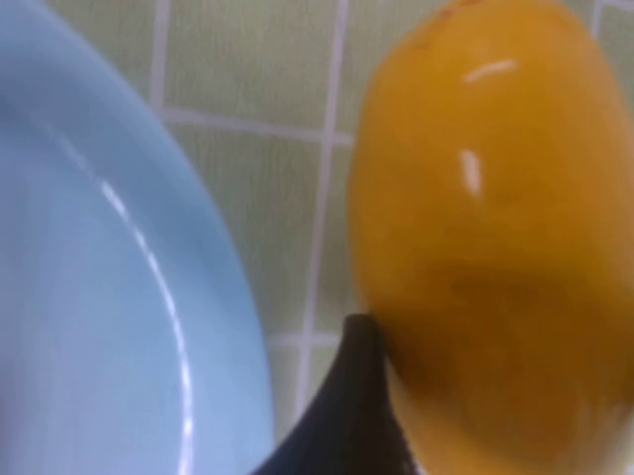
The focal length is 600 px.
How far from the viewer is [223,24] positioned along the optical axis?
130 mm

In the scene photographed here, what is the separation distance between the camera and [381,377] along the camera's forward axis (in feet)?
0.304

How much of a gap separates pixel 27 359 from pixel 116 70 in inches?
2.43

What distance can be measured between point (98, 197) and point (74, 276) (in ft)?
0.057

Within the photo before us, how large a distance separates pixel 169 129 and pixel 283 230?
0.035 meters

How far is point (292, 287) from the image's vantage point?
0.148 meters

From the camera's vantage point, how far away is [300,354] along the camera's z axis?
0.497ft

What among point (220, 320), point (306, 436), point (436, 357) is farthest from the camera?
point (220, 320)

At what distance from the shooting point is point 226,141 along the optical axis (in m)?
0.134

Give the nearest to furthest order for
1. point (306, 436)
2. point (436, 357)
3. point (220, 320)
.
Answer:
1. point (306, 436)
2. point (436, 357)
3. point (220, 320)

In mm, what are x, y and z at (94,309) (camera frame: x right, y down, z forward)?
(-46, 12, 127)

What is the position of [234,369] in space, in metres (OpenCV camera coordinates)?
(-0.019, 0.027, 0.138)

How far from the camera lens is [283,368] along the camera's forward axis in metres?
0.150

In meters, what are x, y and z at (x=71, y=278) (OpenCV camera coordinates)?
(-0.050, 0.006, 0.125)

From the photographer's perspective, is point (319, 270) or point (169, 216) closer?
point (169, 216)

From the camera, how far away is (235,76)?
5.22 inches

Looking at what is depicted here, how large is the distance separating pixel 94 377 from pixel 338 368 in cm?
6.3

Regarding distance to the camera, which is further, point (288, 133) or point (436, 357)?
point (288, 133)

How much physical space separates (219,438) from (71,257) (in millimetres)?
52

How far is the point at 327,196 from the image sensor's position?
5.78 inches

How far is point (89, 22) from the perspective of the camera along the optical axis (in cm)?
12.0

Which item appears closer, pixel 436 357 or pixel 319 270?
pixel 436 357
